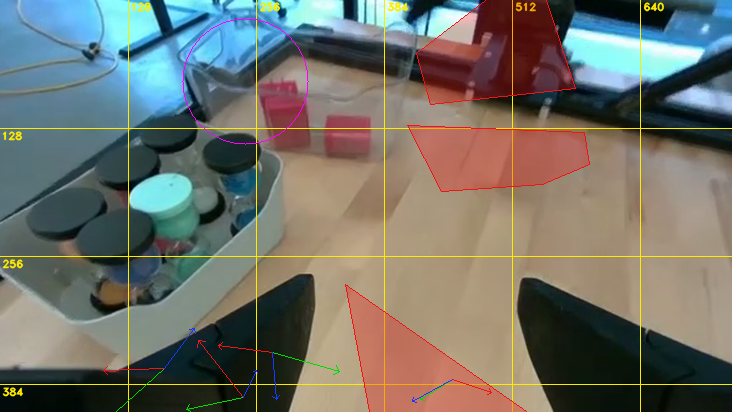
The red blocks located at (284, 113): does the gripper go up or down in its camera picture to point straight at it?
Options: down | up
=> up
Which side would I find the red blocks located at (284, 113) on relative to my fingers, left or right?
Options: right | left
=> left
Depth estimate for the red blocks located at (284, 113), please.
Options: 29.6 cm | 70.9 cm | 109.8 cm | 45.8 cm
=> 45.8 cm
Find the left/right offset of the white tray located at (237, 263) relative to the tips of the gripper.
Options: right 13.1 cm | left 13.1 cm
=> left 13.1 cm
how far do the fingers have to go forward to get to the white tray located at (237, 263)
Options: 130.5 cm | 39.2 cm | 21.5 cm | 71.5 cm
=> 21.5 cm
